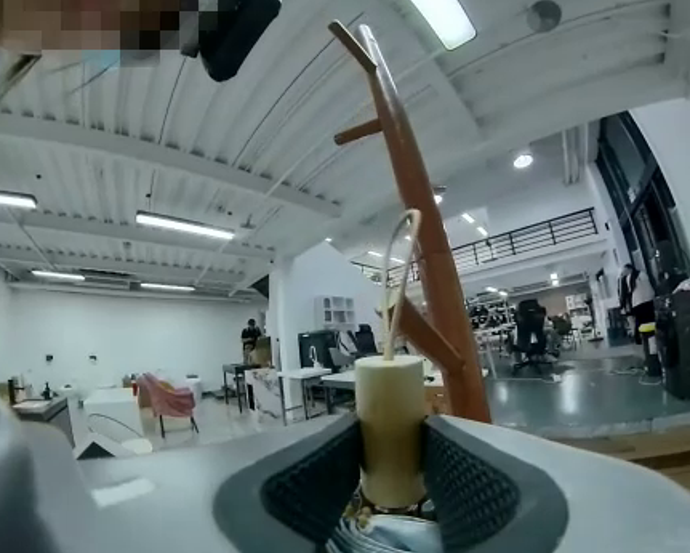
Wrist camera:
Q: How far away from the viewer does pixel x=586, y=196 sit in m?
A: 4.11 m
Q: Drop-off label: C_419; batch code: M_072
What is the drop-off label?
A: The drop-off label is C_419.
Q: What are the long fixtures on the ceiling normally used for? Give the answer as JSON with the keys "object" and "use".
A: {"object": "ceiling light", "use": "lighting a room"}
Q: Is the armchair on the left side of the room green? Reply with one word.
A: Pink
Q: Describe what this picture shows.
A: A gripper holds a tan cylinder with a loop on top, in front of a tall brown wooden post with pegs, inside a large white room with desks and chairs.
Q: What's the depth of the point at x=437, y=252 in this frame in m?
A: 0.18 m
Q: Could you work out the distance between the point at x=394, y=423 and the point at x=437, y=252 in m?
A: 0.13 m
